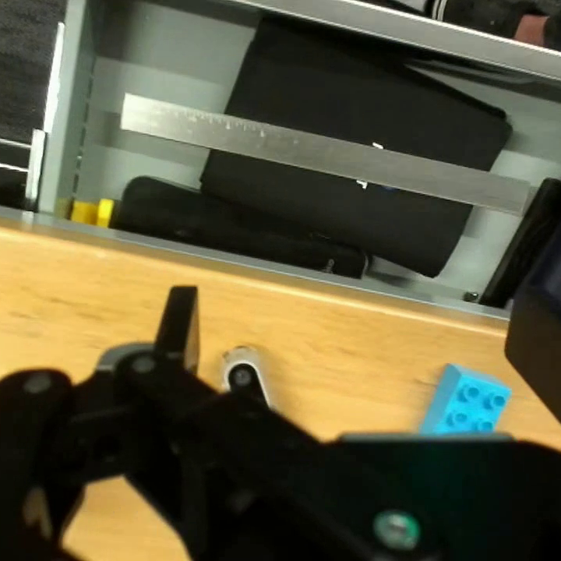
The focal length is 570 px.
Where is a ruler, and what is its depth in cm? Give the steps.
Location: (262, 141)
Edges: (123, 110), (528, 201)
Size in the image = √((528 − 123)² + (201 − 110)²) = 415 px
True size ≈ 33.6 cm
Distance = focal length × true size / size in the image = 570 × 33.6 / 415 = 46.1 cm
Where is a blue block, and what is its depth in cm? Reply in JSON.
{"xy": [473, 396], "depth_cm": 32.4}
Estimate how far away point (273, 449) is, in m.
0.08
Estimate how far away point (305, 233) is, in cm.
47.2
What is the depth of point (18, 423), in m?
0.09
